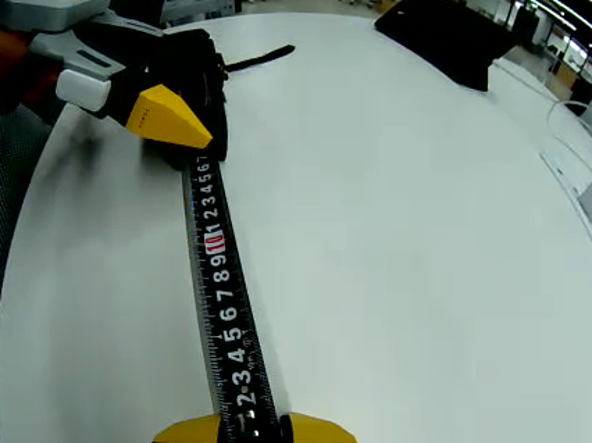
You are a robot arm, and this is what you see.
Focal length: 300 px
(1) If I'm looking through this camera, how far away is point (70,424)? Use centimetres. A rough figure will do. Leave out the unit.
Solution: 9
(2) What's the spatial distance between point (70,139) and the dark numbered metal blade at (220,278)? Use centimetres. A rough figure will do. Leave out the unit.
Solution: 23
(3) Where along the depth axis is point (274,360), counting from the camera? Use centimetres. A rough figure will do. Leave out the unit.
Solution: 13
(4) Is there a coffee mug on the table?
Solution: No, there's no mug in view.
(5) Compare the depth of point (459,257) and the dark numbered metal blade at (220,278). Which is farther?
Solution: point (459,257)
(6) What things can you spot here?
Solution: A black measuring tape, yellow-tipped grippers, a white table, a black strap, a dark item at the far edge and a pale cable.
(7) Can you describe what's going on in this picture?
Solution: A black measuring tape with white numbers is stretched across a white tabletop, running from a dark object near the upper left down to yellow gripper tips at the bottom edge. Another gripper with a yellow tip reaches in from the upper left. A dark item lies on the far side of the table, with an indoor space and lights behind it.
